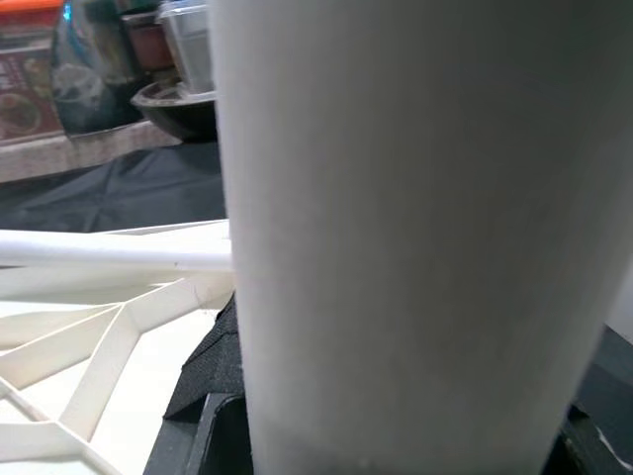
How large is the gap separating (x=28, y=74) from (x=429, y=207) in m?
0.981

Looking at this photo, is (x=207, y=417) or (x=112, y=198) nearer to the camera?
(x=207, y=417)

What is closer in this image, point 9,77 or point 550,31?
point 550,31

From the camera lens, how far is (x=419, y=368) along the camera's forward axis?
5.1 cm

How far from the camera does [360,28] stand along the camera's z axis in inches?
1.45

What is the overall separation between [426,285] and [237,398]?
0.036m

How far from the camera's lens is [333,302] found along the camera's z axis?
0.049 metres

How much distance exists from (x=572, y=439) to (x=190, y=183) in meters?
0.519

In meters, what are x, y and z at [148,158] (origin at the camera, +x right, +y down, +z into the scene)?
(-0.270, -0.120, 0.636)

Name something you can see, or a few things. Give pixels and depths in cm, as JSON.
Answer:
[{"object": "leg", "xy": [396, 197], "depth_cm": 4.2}]

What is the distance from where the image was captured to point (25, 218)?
0.485 meters

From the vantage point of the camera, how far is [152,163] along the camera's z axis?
61.5cm

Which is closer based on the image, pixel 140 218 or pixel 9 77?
pixel 140 218

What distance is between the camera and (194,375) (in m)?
0.067

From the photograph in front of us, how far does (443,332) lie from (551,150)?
0.077ft

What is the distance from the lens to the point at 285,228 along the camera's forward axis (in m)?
0.048

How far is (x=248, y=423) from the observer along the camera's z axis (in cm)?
6.4

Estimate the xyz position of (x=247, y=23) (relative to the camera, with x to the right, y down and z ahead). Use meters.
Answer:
(-0.007, -0.022, 0.041)
